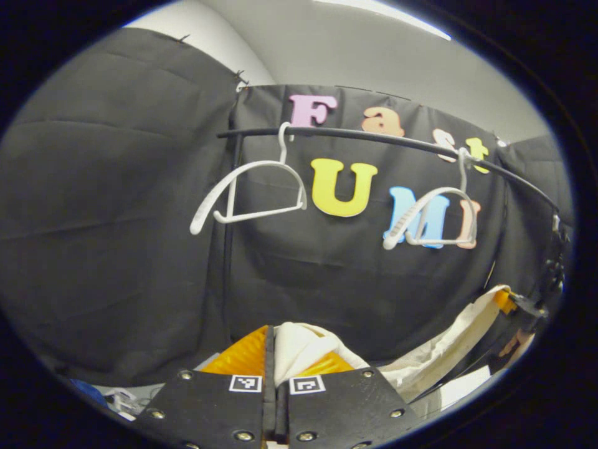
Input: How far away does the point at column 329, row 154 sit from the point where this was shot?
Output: 0.922 m.
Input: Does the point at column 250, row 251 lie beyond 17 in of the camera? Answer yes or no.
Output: Yes.
